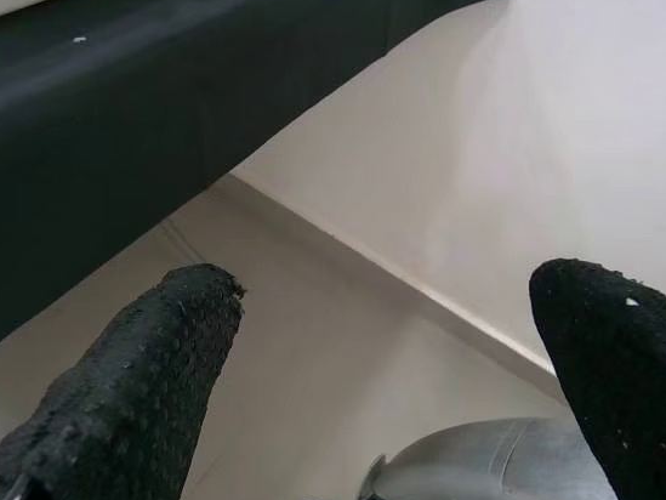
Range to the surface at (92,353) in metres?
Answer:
0.068
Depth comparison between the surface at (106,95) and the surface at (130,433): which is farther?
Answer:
surface at (106,95)
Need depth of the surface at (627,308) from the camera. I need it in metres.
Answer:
0.075
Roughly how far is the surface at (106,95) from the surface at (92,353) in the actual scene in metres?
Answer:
0.224
